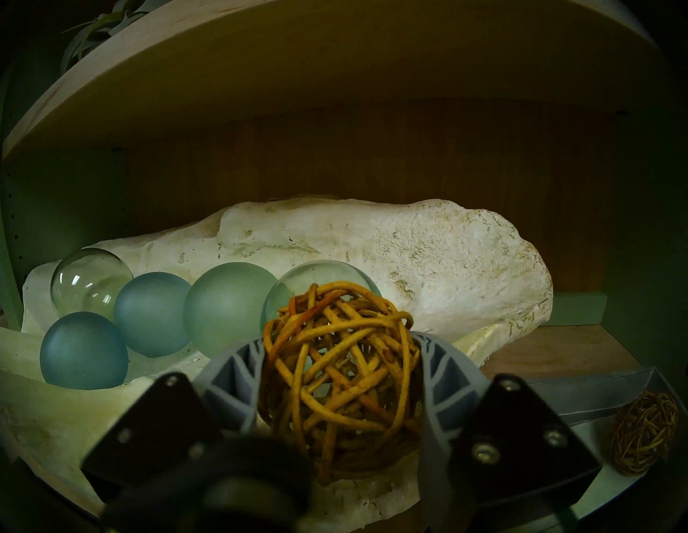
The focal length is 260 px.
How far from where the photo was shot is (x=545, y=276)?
0.529 ft

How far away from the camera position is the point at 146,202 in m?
0.483

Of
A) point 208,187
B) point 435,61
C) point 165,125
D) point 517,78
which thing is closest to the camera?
point 435,61

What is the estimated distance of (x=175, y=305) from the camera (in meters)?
0.250

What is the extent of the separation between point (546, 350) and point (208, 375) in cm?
42.2

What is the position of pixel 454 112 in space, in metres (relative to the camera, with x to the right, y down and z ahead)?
(0.160, -0.212, 0.337)

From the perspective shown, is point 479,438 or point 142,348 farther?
point 142,348

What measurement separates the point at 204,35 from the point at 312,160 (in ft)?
0.894

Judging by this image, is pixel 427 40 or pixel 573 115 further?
pixel 573 115

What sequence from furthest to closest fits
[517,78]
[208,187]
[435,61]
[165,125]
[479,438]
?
1. [208,187]
2. [165,125]
3. [517,78]
4. [435,61]
5. [479,438]

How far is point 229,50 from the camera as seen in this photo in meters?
0.156

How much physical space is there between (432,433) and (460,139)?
0.387 metres

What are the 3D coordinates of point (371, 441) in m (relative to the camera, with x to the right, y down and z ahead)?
(0.011, 0.062, 0.087)

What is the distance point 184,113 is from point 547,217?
528 millimetres

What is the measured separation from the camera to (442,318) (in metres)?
0.191

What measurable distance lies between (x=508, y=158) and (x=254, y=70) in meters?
0.342

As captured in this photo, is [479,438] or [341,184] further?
[341,184]

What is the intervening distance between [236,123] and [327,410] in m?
0.451

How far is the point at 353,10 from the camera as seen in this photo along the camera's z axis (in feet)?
0.395

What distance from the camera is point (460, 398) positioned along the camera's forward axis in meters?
0.073

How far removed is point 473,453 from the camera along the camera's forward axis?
0.051 meters

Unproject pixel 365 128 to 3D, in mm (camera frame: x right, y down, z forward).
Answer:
(38, -197, 368)

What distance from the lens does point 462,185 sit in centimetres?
36.6
